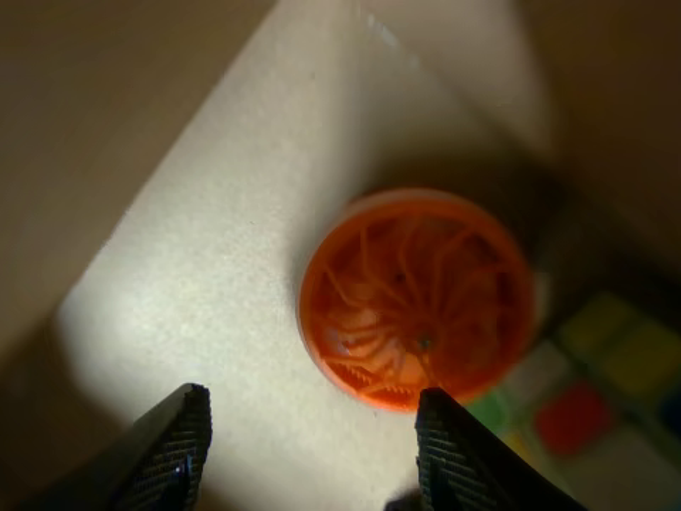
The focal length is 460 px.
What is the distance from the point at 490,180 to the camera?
4.58 inches

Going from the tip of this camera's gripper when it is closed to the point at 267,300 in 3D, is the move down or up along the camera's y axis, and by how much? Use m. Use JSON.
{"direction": "up", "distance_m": 0.022}

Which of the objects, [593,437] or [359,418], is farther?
[359,418]

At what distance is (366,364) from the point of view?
0.11 m

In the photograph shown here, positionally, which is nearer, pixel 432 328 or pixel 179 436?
pixel 179 436

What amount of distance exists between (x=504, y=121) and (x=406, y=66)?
0.089ft

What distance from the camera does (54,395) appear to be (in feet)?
0.45

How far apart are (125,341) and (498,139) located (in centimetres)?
11.7

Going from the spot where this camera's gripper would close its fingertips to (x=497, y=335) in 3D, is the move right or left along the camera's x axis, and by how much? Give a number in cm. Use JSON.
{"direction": "right", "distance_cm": 4.2}

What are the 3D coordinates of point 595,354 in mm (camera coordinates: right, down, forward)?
(57, 22, 107)

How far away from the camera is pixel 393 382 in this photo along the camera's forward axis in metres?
0.11

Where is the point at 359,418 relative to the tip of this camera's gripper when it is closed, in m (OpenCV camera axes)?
(0.012, 0.013, 0.040)

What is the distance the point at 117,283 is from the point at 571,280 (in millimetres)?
123

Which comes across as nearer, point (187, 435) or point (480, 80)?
point (187, 435)

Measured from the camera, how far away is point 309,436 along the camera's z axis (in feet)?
0.45

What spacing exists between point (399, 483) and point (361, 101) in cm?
11.0

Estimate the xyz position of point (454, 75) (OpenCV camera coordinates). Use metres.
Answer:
(0.027, -0.043, 0.111)

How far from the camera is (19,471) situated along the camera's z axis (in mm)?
146

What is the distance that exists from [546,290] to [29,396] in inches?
6.17

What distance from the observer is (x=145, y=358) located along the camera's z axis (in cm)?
13.4

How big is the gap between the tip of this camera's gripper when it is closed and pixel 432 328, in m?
0.03

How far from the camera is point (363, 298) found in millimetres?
105

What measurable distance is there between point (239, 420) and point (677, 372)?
10.9 centimetres

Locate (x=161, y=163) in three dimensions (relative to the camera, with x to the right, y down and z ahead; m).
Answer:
(-0.047, -0.024, 0.118)

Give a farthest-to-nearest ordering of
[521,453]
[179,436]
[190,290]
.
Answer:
[190,290], [521,453], [179,436]

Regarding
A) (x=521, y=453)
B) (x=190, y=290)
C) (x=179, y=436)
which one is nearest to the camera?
(x=179, y=436)

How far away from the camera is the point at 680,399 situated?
3.36 inches
